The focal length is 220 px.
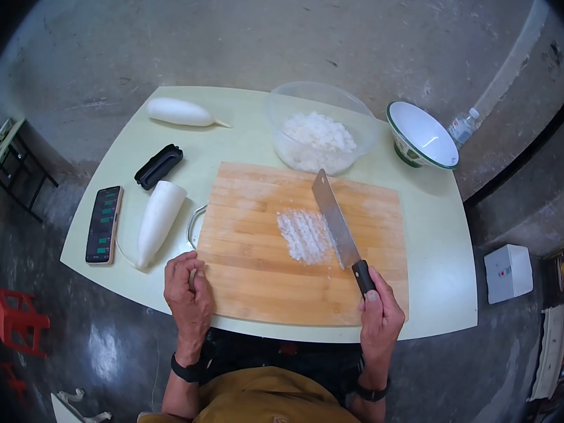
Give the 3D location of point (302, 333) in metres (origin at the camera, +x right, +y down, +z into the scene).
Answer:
(0.030, 0.190, 0.298)

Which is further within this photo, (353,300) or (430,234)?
(430,234)

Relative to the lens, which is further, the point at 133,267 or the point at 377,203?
the point at 377,203

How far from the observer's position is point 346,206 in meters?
0.397

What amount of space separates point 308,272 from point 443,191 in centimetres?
45.0

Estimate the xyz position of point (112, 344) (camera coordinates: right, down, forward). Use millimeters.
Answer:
(-912, 702, 716)

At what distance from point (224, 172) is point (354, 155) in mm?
271

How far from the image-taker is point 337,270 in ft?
1.095

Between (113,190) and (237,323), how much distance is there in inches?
14.27

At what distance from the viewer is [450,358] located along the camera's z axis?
799 mm

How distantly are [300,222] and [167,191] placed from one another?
22.9cm

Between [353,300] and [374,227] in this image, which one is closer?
[353,300]

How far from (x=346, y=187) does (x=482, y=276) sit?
5.597 feet

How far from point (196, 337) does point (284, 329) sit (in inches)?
5.27

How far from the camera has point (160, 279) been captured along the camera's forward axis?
311 millimetres

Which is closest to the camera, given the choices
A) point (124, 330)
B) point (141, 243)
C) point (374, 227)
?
point (141, 243)

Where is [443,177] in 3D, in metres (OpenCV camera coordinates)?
(0.469, -0.100, 0.499)

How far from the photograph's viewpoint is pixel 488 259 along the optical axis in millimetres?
1167

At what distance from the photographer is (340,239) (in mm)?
324

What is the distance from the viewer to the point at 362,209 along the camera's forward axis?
1.296ft

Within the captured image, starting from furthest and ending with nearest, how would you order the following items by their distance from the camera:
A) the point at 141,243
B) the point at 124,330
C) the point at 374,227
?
1. the point at 124,330
2. the point at 374,227
3. the point at 141,243

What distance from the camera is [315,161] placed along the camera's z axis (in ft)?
1.354

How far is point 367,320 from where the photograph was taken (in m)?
0.233
